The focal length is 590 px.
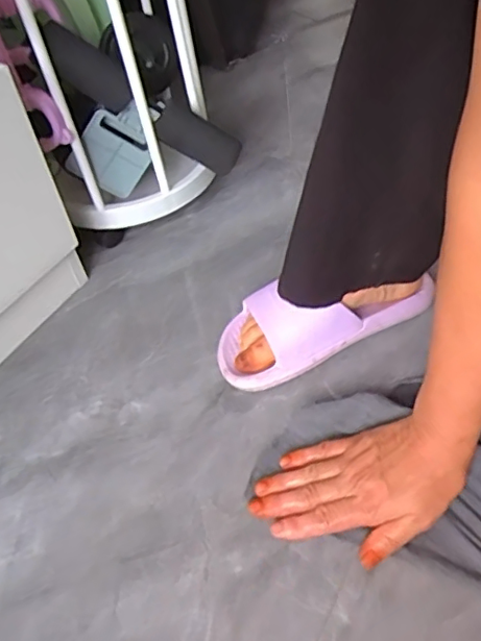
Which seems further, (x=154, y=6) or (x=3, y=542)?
(x=154, y=6)

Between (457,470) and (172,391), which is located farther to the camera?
(172,391)

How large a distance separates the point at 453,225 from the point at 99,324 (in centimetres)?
43.9

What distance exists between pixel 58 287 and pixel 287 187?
0.331 meters

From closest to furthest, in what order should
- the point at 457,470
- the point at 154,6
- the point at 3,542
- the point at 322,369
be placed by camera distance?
the point at 457,470 < the point at 3,542 < the point at 322,369 < the point at 154,6

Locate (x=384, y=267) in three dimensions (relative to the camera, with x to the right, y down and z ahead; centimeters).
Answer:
(13.4, -5.0, 54.1)

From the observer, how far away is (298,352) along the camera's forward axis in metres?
0.580

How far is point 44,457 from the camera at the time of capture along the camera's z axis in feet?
1.905

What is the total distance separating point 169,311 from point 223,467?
8.05 inches

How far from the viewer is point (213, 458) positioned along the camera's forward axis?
55.5 centimetres

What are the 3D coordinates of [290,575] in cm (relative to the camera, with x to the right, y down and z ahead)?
(4.0, 19.5, 47.9)

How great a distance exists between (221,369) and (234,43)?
2.412 ft

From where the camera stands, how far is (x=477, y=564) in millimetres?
460

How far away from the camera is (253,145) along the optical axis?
2.902 ft

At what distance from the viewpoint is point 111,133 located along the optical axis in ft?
2.173

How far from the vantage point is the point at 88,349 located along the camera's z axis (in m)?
0.659

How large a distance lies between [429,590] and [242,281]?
0.374m

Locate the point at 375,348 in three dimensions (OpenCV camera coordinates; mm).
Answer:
(138, 28, 605)

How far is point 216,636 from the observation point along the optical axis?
1.514ft

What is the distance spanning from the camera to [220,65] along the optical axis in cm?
105.8

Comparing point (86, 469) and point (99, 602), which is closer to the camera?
point (99, 602)

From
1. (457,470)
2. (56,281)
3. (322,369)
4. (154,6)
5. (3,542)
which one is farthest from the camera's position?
(154,6)

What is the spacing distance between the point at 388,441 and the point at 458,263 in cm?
18.4
